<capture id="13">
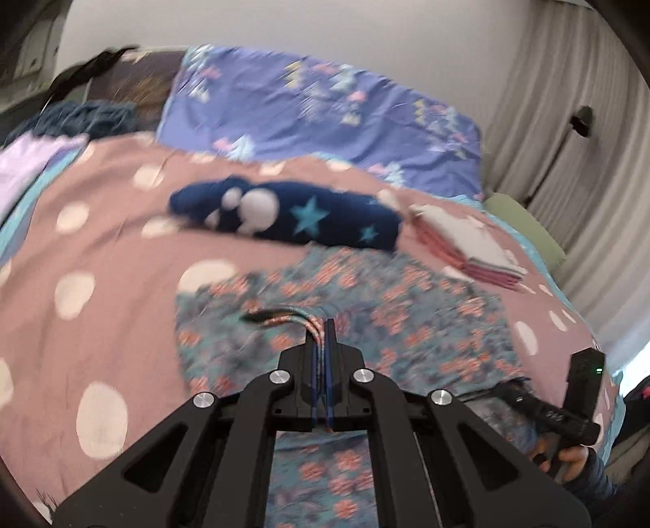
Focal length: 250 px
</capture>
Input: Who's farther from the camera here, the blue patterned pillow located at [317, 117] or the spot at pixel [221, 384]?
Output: The blue patterned pillow located at [317, 117]
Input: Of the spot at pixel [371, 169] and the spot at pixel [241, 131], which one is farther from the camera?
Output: The spot at pixel [371, 169]
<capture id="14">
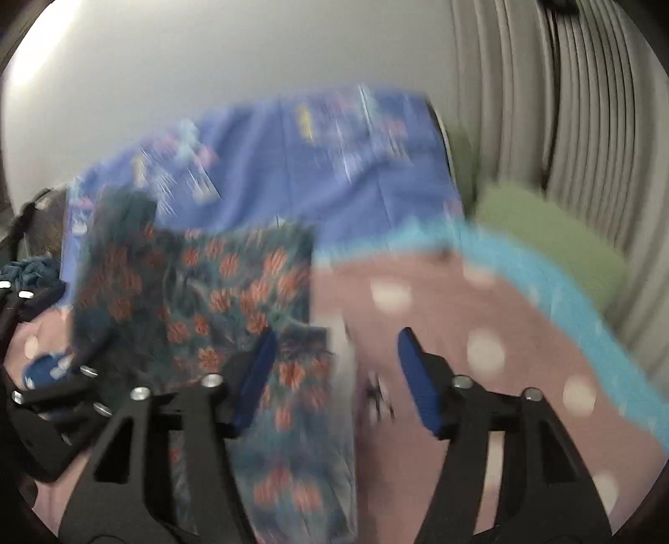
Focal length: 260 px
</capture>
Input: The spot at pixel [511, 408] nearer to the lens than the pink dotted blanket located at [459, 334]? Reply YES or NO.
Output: YES
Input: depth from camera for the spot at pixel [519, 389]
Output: 26.0 centimetres
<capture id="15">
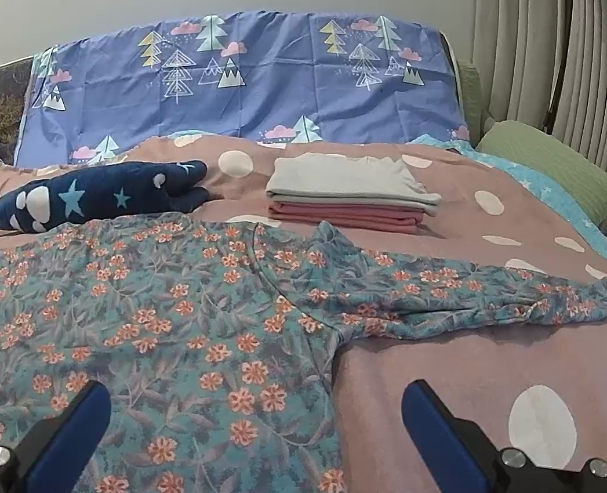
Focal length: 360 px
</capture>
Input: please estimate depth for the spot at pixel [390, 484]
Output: 17.4 centimetres
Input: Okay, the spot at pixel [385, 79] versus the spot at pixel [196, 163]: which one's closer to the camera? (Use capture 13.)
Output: The spot at pixel [196, 163]
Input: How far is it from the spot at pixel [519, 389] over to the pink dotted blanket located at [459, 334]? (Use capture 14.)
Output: 13.0 centimetres
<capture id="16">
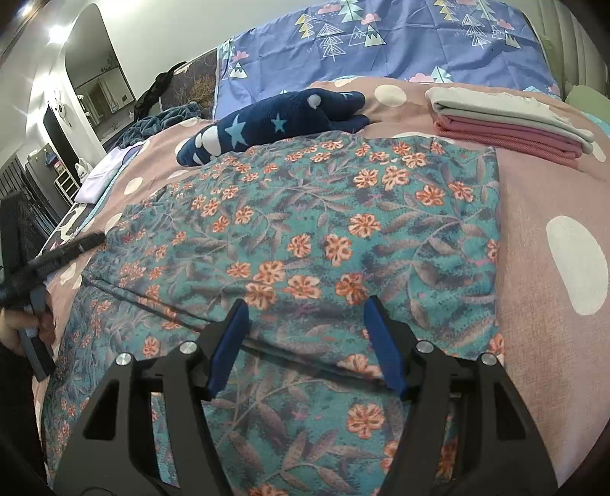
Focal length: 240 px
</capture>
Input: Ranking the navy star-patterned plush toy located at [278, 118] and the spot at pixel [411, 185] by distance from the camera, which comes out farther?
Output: The navy star-patterned plush toy located at [278, 118]
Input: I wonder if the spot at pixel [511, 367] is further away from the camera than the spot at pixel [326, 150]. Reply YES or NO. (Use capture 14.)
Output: NO
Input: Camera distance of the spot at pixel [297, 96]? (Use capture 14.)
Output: 67.3 centimetres
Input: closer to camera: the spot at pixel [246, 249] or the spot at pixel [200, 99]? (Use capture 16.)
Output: The spot at pixel [246, 249]
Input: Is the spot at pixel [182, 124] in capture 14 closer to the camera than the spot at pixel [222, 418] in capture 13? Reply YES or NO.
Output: NO
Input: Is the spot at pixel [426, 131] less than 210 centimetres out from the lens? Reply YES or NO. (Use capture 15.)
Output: YES
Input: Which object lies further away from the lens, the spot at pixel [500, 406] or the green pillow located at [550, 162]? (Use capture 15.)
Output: The green pillow located at [550, 162]
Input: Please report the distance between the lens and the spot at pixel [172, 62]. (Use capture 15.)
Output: 95.6 centimetres
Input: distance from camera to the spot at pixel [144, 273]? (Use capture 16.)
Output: 18.0 centimetres
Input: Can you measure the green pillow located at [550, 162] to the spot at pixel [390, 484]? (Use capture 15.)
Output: 101.0 centimetres
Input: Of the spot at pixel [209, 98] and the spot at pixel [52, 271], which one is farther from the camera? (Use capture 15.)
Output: The spot at pixel [209, 98]
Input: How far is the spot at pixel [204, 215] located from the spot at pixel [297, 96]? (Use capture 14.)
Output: 46.2 centimetres
